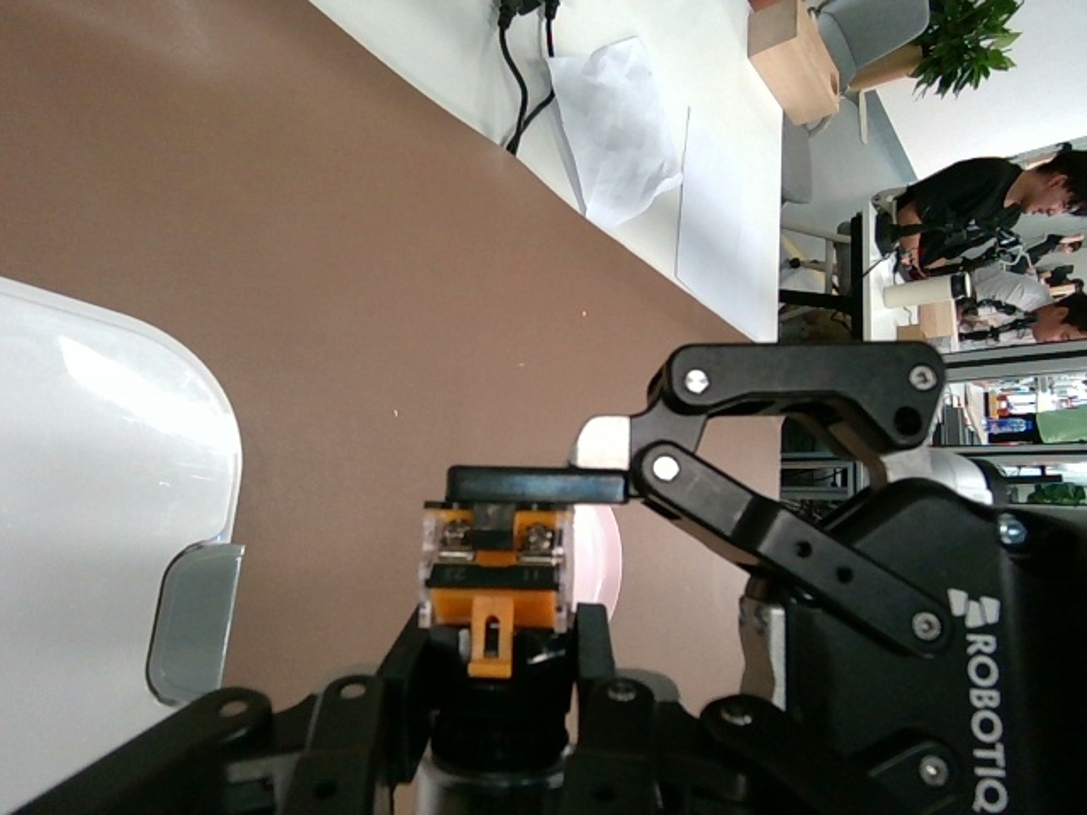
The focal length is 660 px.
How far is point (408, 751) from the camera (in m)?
0.12
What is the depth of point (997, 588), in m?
0.13
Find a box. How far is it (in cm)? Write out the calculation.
Pixel: (787, 51)
Edge pixels: (761, 77), (826, 47)
Size in the image = √((826 − 761)² + (77 − 47)²) = 72 px
Real size ≈ 13.8 cm
Depth = focal length × real size ÷ size in the image = 660 × 13.8 ÷ 72 = 126.5 cm
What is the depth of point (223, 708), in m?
0.11
